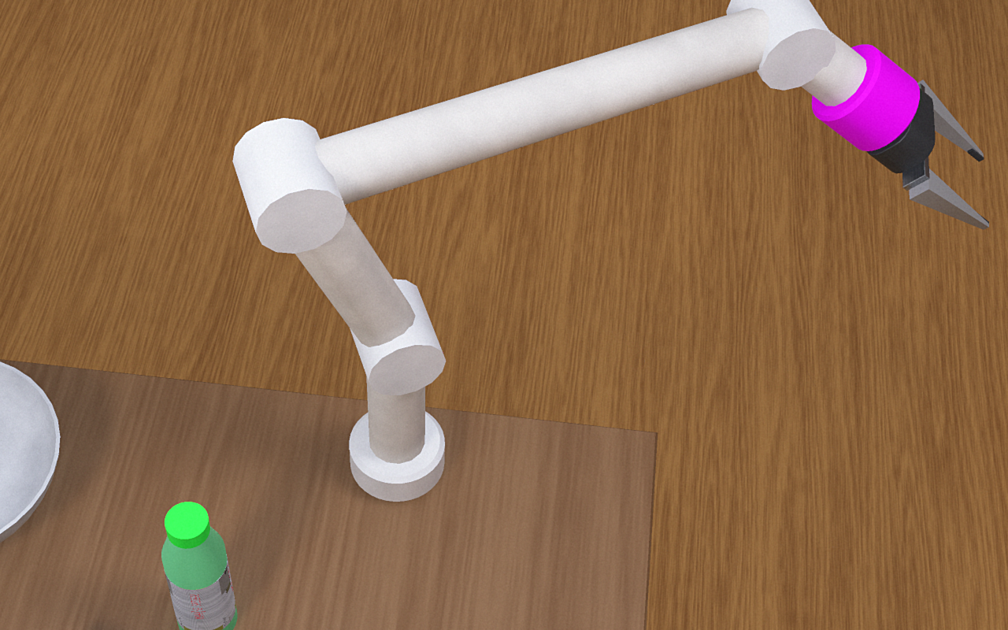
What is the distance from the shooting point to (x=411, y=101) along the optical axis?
2720 mm

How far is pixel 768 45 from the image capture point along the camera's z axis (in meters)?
1.166

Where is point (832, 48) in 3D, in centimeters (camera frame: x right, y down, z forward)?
(23.8, -19.3, 118.4)

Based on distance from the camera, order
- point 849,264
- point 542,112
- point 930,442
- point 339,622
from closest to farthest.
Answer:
point 542,112 → point 339,622 → point 930,442 → point 849,264

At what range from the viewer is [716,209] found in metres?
2.599

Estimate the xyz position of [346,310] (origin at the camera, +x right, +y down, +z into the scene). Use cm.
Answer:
(-10.9, -0.3, 113.4)

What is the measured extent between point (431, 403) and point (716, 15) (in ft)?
3.186

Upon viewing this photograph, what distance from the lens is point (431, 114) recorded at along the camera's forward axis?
42.09 inches

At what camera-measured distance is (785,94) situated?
2767 mm

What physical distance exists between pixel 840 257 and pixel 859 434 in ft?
1.089

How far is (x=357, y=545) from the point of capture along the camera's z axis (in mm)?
1292

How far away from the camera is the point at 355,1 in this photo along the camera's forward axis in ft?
9.405

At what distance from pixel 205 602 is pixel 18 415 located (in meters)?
0.255

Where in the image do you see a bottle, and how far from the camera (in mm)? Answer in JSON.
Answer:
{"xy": [198, 571], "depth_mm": 1153}

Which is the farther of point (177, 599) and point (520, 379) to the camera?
point (520, 379)

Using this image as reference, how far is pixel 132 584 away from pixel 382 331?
0.299 m

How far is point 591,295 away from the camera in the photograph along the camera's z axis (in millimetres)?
2481

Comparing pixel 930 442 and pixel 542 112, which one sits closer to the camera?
pixel 542 112
